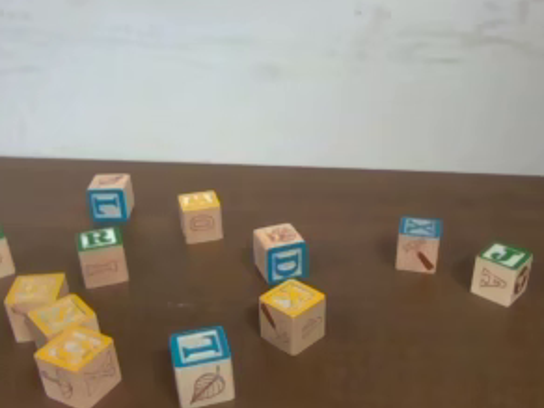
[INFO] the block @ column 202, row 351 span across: 0.028 m
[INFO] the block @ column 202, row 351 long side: 0.041 m
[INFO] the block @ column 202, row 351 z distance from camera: 0.328 m
